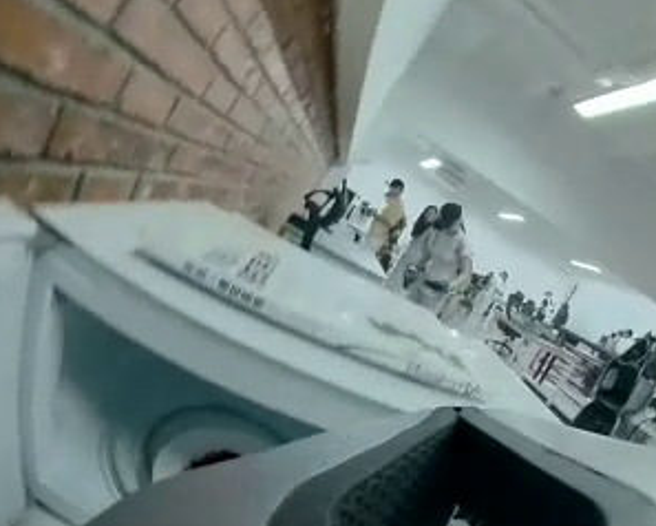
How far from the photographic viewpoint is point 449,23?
2.190 metres

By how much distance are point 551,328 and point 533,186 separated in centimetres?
187.7

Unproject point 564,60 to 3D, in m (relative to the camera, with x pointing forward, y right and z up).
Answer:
(1.697, 1.561, 1.474)

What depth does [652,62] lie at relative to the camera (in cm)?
112.7

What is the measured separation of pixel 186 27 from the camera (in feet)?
1.136

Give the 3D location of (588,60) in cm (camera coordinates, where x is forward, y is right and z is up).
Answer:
(151.6, 162.6, 139.2)

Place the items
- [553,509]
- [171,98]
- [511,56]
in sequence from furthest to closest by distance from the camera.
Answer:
[511,56] → [171,98] → [553,509]

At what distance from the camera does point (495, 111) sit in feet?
8.553

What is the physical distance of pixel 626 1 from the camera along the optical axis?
950 millimetres

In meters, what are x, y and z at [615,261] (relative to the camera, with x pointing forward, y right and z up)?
(2.484, 2.805, -0.027)

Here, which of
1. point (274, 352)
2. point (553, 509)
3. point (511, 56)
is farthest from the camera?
point (511, 56)

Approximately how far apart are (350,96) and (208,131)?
2.422ft

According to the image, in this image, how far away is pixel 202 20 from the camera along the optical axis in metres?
0.362

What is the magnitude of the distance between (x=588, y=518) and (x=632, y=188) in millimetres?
3710

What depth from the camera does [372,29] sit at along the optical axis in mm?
613

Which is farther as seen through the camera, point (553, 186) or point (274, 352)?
point (553, 186)

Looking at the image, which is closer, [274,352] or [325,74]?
[274,352]

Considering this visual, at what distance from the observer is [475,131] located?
8.911 ft

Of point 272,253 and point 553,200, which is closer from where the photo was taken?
point 272,253

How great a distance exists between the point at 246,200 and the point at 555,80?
2.457 metres

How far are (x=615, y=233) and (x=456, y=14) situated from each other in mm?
2569

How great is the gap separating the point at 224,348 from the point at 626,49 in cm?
240.9

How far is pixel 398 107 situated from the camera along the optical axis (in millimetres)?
2883
